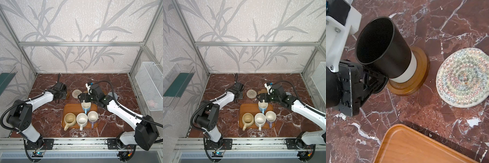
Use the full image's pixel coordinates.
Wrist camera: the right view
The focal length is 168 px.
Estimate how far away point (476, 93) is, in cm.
27.8
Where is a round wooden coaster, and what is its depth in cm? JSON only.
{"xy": [411, 81], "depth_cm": 35.3}
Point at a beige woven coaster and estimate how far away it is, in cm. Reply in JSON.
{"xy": [465, 76], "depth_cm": 29.8}
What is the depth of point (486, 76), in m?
0.278
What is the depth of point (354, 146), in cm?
39.8
